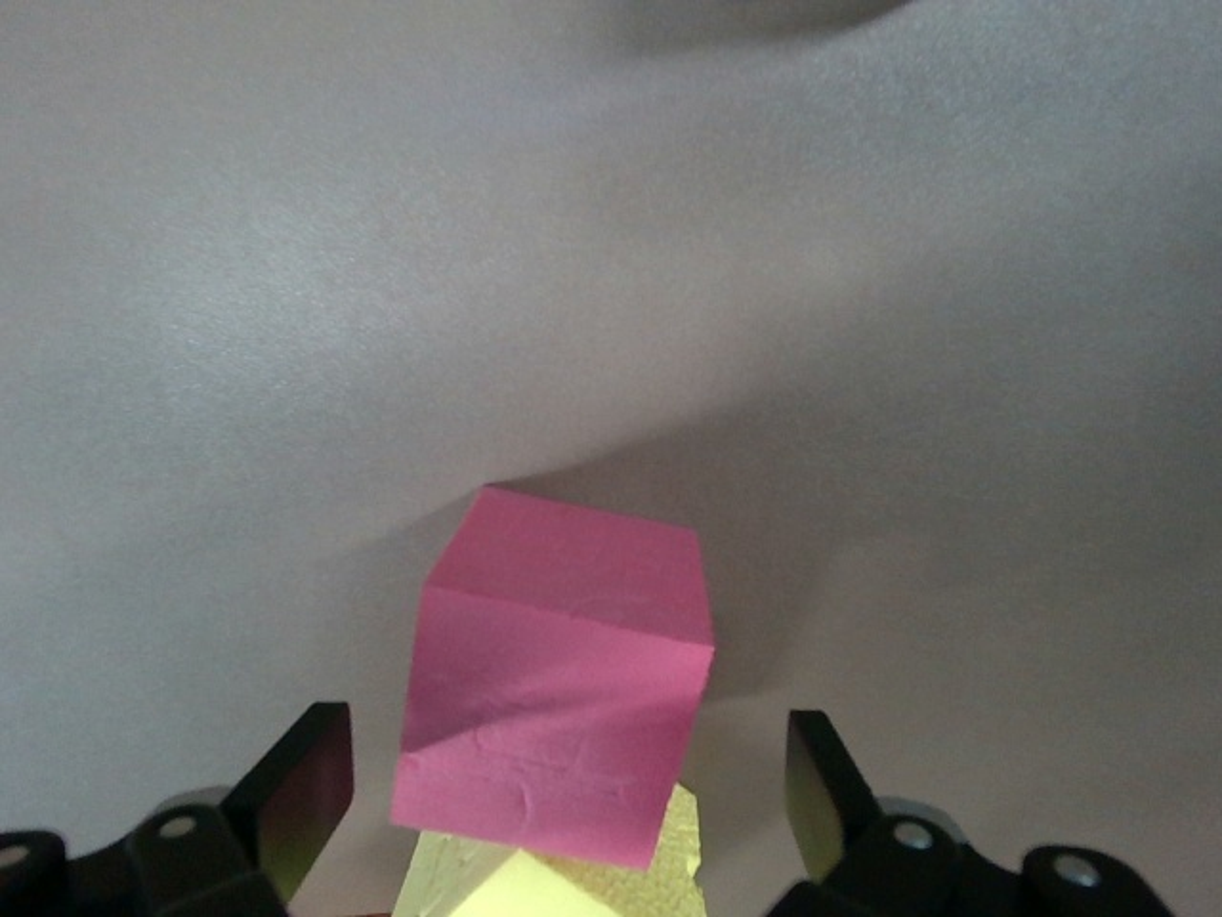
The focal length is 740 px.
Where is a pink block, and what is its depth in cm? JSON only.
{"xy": [562, 660], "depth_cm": 15.0}
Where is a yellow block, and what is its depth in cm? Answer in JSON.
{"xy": [461, 877], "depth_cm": 18.2}
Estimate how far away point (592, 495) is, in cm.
20.1
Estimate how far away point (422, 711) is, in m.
0.155
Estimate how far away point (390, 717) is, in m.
0.226
